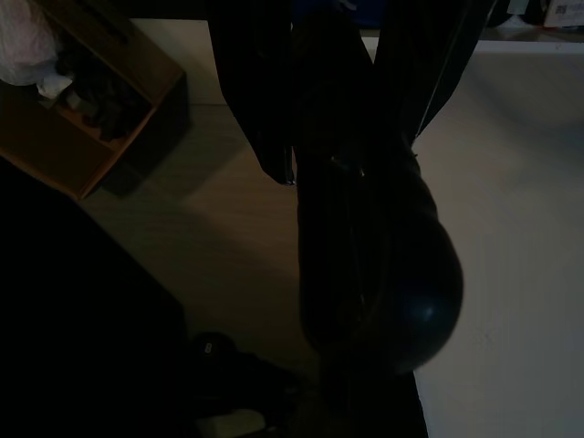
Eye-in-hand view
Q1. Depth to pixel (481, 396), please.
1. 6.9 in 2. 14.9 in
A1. 1

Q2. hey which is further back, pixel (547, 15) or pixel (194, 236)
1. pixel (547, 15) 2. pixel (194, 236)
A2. 2

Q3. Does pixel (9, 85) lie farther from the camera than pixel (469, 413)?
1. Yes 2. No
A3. 1

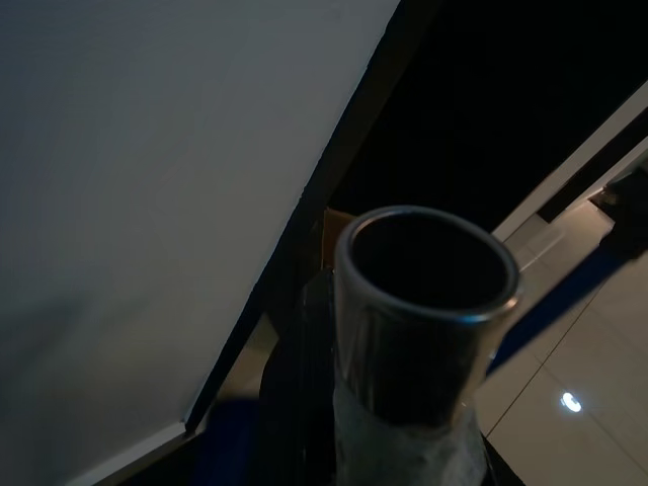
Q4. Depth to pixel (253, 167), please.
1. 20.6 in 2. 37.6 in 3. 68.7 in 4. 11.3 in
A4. 4

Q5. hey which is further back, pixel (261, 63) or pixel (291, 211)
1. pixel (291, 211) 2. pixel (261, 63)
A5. 1

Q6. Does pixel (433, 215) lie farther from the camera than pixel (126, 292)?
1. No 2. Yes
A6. 1

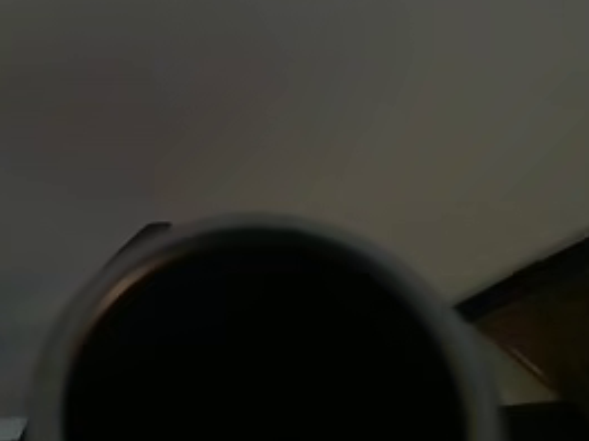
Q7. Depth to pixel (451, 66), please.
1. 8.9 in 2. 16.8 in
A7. 1

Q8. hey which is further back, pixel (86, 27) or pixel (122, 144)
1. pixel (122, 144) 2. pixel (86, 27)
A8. 1

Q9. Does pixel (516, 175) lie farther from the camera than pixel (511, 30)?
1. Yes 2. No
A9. 1

